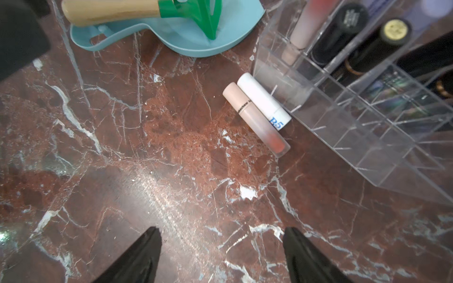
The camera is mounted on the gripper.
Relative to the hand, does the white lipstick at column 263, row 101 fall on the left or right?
right

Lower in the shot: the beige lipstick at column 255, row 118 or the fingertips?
the fingertips

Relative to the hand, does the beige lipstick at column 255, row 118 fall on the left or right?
right

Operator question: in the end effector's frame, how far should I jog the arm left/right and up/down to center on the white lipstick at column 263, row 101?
right 44 mm, up 49 mm

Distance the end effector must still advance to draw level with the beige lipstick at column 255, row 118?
100 mm

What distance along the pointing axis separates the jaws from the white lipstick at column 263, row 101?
108 mm

